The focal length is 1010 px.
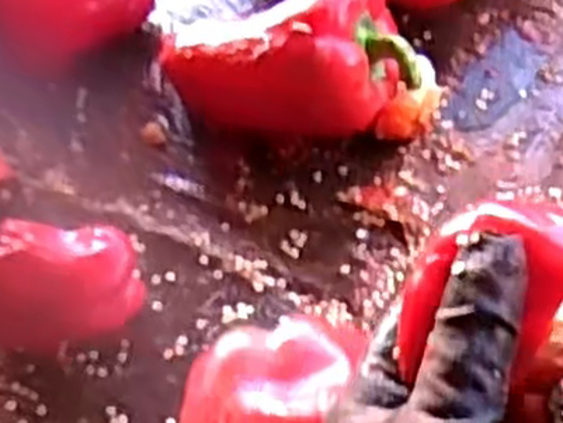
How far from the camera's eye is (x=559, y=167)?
55.3 cm

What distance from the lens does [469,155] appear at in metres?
0.569

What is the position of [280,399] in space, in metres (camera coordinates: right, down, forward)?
(0.000, 0.074, 0.405)

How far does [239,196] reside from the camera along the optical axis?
57.9cm

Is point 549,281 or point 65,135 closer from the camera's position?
point 549,281

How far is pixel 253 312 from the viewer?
52.7 cm

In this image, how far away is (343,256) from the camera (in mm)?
538

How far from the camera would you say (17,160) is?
0.630 meters

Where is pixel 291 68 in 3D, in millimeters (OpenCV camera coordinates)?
(7, -74, 542)

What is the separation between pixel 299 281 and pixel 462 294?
0.210m

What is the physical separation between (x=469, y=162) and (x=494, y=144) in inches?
0.79

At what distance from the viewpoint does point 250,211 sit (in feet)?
1.870

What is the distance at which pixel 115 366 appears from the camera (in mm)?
523

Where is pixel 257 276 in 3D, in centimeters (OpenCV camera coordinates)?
(-1.1, 3.4, 54.1)

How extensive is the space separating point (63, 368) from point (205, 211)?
112mm

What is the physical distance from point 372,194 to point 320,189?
3.0cm

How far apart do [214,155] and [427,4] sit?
0.163m

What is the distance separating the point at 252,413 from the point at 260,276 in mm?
146

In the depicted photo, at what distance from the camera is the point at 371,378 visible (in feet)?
1.167
